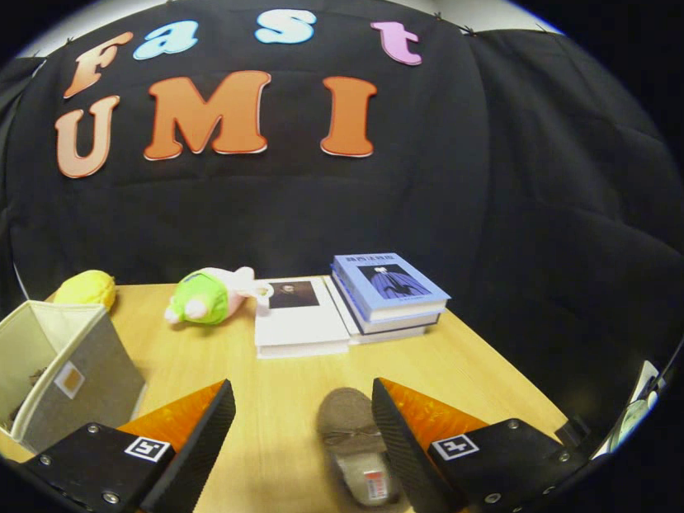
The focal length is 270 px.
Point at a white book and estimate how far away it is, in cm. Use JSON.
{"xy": [299, 328], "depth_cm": 46.9}
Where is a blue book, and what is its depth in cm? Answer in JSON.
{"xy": [394, 293], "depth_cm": 45.5}
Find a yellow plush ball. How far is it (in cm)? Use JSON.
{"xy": [87, 289], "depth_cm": 46.2}
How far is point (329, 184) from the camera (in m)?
0.748
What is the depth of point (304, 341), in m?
0.436
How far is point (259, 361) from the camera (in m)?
0.429
